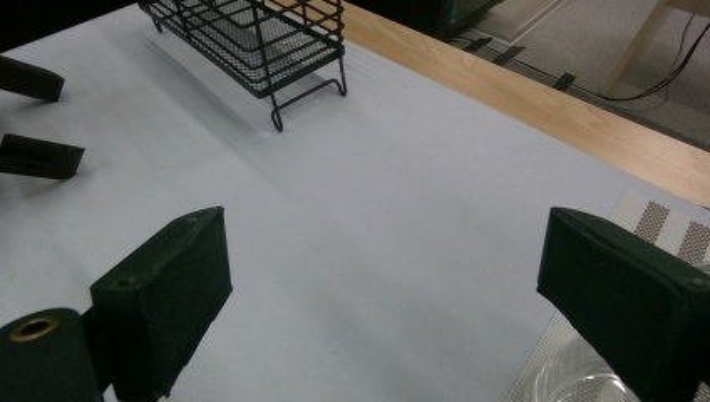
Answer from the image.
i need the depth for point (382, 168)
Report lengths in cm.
24.4 cm
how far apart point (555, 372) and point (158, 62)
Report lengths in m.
0.374 m
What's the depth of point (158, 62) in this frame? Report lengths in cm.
32.6 cm
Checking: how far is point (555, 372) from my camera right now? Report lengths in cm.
16.6 cm
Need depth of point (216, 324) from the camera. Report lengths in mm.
183 mm
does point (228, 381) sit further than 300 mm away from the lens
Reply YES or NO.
NO
